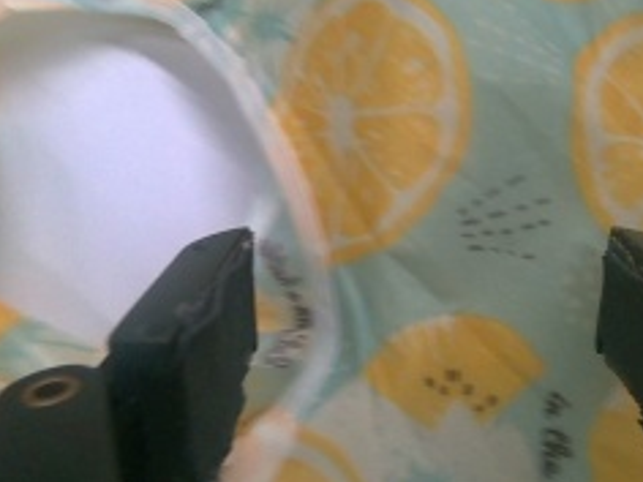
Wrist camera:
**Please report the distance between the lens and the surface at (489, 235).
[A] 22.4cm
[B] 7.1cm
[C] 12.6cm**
C

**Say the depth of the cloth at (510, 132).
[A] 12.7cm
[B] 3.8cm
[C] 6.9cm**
A

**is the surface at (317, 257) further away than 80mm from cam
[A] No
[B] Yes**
B

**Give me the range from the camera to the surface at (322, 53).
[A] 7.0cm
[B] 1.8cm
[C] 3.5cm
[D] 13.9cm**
D

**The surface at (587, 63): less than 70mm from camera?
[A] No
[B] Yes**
A

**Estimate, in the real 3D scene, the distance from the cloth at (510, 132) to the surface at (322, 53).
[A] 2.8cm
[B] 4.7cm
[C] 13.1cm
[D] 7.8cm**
B

